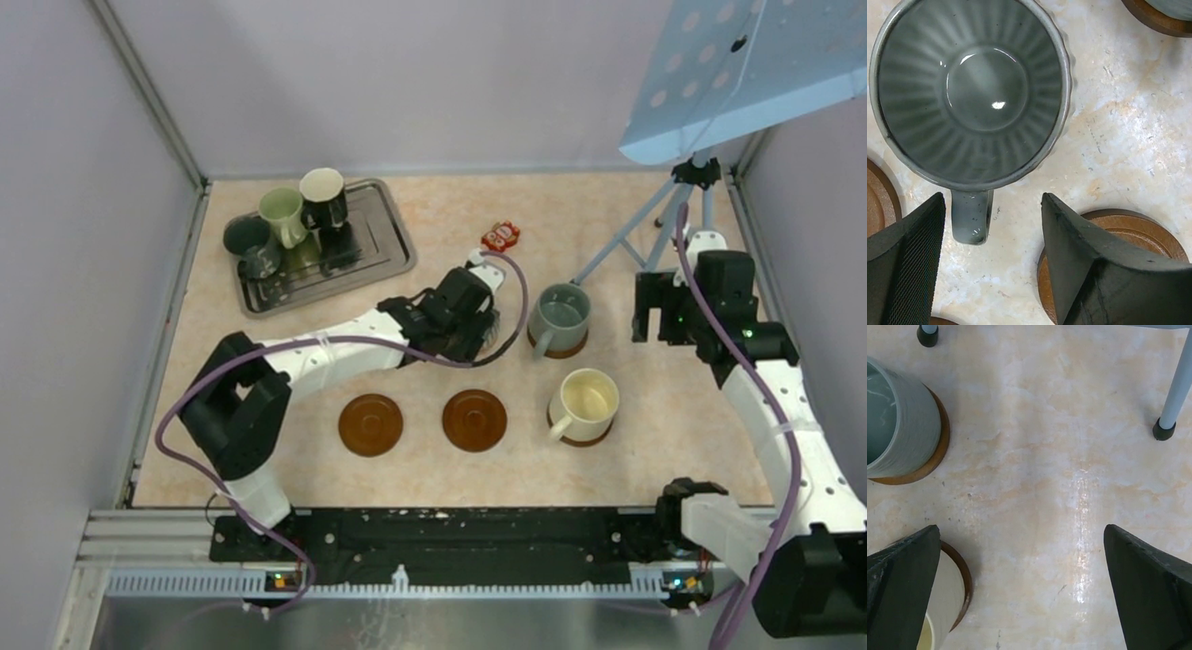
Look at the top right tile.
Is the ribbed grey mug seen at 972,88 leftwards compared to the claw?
yes

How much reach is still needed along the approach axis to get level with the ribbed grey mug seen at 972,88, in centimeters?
7 centimeters along the approach axis.

